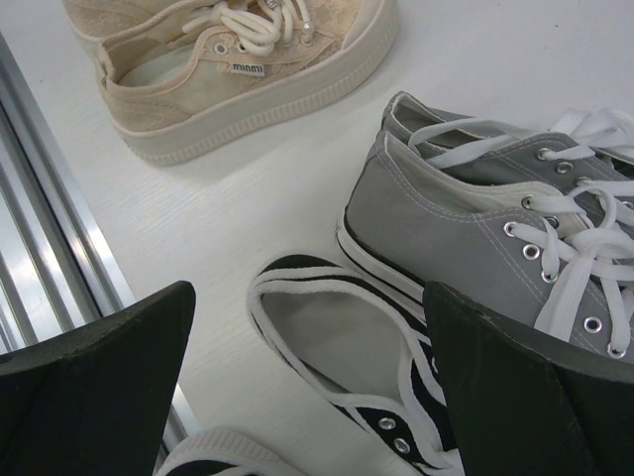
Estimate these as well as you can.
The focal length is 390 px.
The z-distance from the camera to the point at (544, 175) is 22.6cm.
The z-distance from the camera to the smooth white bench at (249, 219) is 30.9cm.
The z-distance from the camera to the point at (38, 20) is 37.3cm.
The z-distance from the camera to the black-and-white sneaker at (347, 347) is 27.9cm.
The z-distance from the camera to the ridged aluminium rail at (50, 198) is 32.9cm.
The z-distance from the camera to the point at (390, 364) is 27.4cm.
